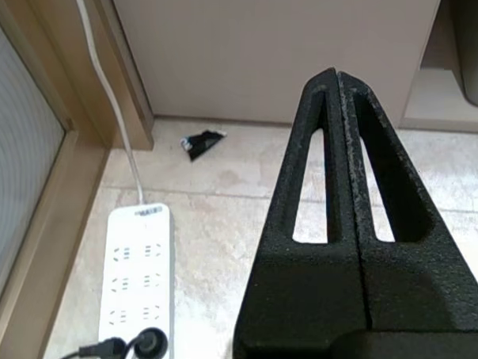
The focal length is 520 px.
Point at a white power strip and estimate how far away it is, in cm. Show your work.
Position in the image: (135, 309)
Endpoints: (102, 289), (172, 289)
Span in pixels = 172 - 102 = 70 px
Real span ≈ 9.1 cm
Distance from the camera = focal length * real span / span in pixels = 520 * 9.1 / 70 = 67.6 cm
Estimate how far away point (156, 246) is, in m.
0.705
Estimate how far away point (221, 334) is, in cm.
67.3
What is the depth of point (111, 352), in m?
0.614
